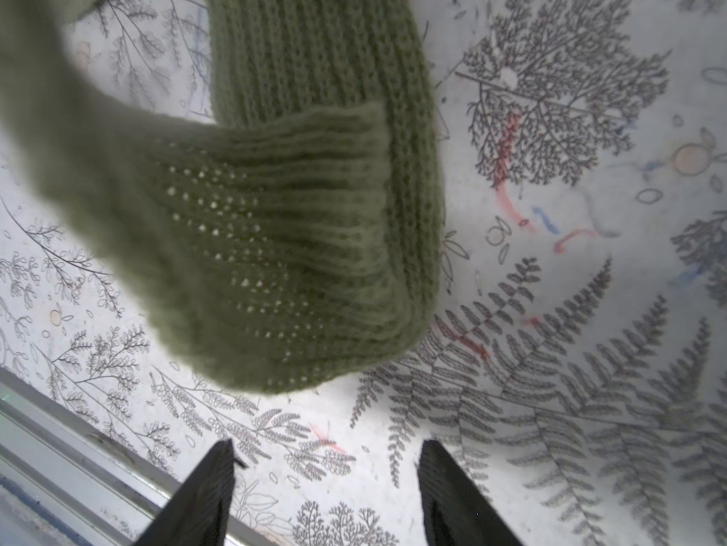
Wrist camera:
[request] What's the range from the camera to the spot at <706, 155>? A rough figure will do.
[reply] The camera is 11 cm from the spot at <706, 155>.
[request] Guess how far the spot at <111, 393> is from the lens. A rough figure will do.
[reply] Around 17 cm.
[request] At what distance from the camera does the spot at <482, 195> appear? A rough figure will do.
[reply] Close to 13 cm.
